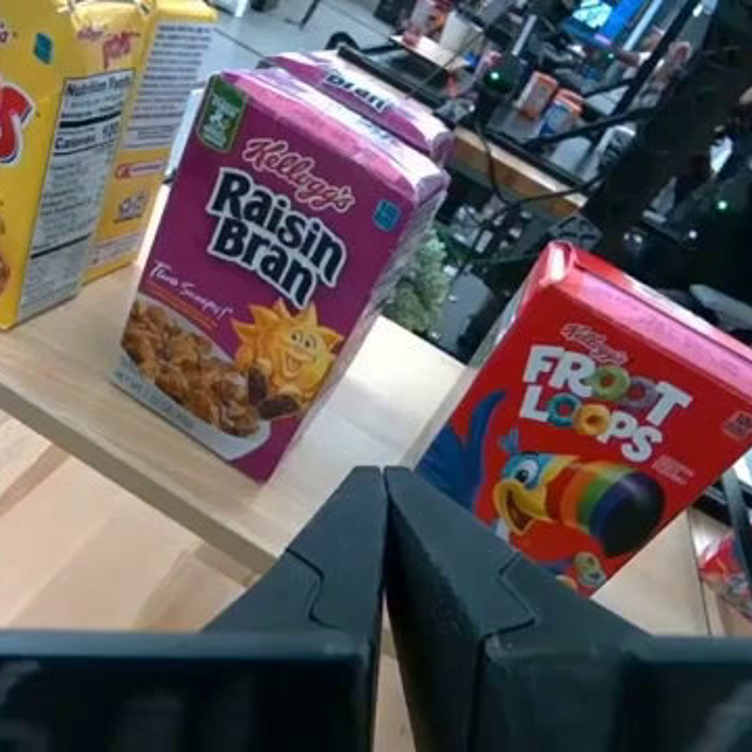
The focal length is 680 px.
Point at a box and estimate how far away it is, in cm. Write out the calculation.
Position in the image: (260, 293)
Edges: (161, 415), (346, 111)
Size in pixels = sqrt((346 - 161)^2 + (415 - 111)^2) = 356 px
Physical size ≈ 12.5 cm
Distance = focal length * physical size / size in pixels = 680 * 12.5 / 356 = 23.9 cm
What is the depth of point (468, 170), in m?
1.569
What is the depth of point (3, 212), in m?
0.230
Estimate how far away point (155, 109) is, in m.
0.259
